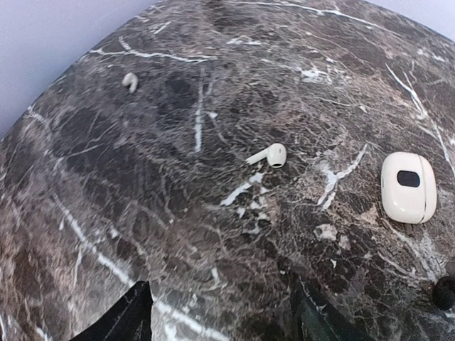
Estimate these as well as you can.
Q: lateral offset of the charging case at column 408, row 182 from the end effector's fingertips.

For the charging case at column 408, row 182: 12.7 centimetres right.

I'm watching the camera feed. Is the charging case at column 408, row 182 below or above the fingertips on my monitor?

In the frame, the charging case at column 408, row 182 is above the fingertips.

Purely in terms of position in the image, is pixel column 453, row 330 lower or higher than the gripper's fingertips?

Pixel column 453, row 330 is lower in the image.

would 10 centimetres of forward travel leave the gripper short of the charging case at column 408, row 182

no

